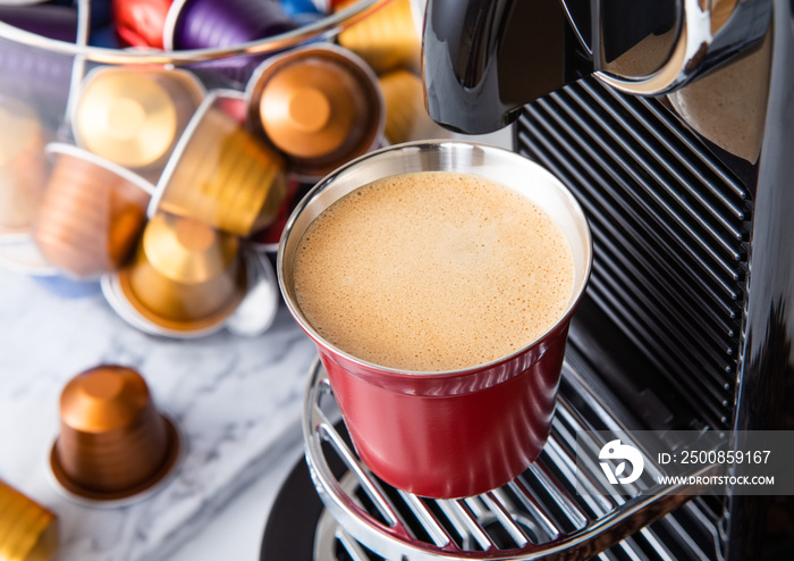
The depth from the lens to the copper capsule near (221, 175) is 35 centimeters.
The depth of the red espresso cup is 24 centimeters.
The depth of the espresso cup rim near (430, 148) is 27 centimeters.
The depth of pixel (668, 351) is 28 centimeters.
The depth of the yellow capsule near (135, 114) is 35 centimeters.
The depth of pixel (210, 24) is 36 centimeters.
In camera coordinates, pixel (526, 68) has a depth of 23 centimeters.
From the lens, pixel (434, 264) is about 26 centimeters away.
